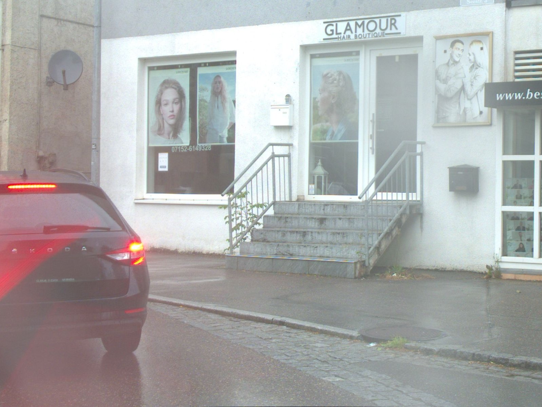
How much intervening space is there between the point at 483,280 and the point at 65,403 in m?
8.37

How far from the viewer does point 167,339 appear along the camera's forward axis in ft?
33.7

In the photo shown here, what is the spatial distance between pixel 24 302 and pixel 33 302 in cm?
6

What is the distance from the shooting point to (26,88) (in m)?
22.0

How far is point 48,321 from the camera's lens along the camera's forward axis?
8157 mm

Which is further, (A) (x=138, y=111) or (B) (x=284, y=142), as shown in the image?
(A) (x=138, y=111)

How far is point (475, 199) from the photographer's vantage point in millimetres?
15979

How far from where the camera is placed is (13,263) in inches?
319

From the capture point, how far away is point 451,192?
1617cm

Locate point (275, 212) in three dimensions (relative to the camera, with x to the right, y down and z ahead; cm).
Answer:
(6, 13, 1757)

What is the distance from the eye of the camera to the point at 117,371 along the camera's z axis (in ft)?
27.6

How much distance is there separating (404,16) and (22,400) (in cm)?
1016

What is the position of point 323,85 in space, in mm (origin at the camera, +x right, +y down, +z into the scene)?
(801, -1782, 17746)

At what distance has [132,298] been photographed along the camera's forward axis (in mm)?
8344

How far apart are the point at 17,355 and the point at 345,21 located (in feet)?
33.6

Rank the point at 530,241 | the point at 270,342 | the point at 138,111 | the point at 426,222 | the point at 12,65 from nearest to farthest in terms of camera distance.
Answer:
the point at 270,342, the point at 530,241, the point at 426,222, the point at 138,111, the point at 12,65

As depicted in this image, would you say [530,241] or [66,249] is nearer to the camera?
[66,249]

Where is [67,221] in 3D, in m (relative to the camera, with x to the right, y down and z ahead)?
(-1.44, 0.13, 8.26)

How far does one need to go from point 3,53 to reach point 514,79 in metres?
10.7

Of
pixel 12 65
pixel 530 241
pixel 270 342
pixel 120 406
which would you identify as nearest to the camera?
pixel 120 406

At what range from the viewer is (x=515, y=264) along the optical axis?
15.2 m

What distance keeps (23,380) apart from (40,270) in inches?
30.3

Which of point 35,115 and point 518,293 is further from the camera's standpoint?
point 35,115
